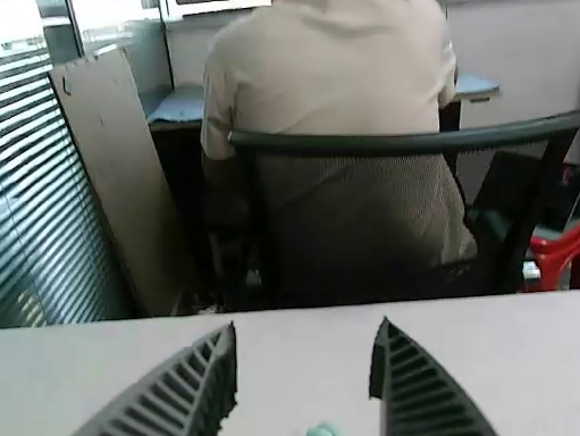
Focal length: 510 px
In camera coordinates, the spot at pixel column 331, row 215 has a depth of 0.81 m.
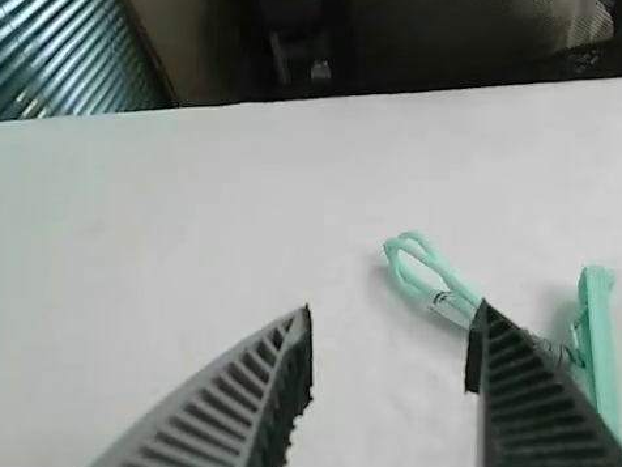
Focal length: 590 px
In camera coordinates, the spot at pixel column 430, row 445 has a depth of 0.27 m.
